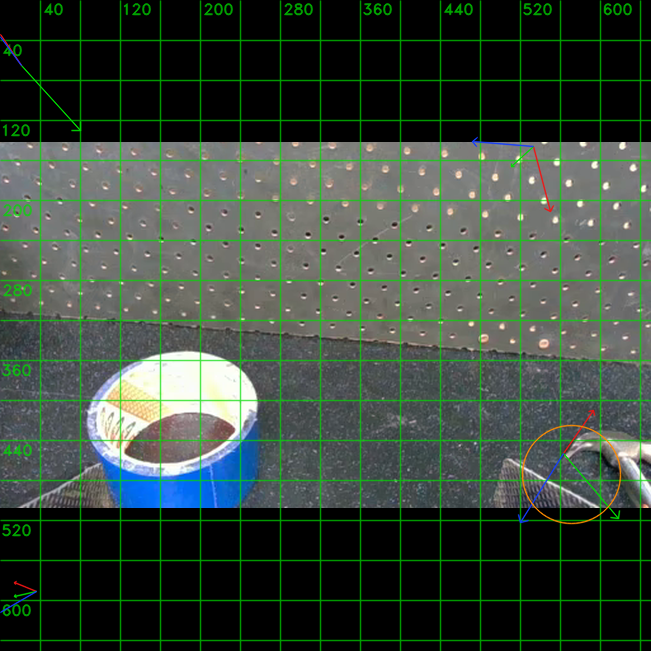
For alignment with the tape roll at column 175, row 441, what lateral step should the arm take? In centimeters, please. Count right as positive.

-9.2

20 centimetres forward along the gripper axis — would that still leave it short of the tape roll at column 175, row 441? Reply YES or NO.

NO

